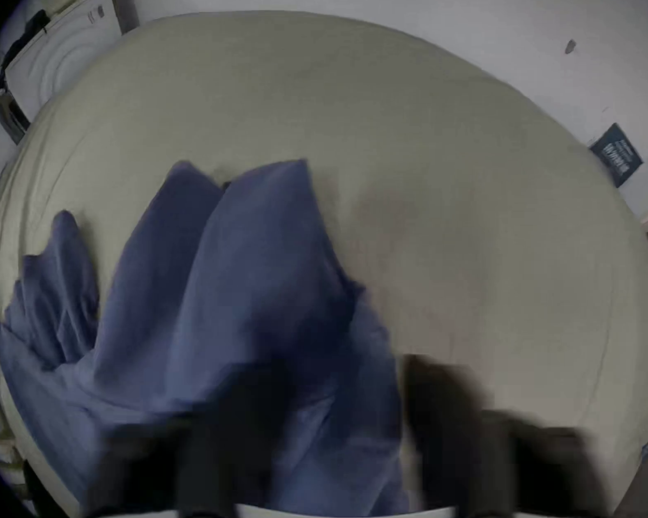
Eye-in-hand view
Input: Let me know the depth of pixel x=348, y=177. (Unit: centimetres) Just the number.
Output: 15.2
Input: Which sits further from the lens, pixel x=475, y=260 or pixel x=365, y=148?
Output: pixel x=365, y=148
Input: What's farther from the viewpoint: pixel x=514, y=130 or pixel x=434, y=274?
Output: pixel x=514, y=130
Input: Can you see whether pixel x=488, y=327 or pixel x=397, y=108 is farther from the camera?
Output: pixel x=397, y=108
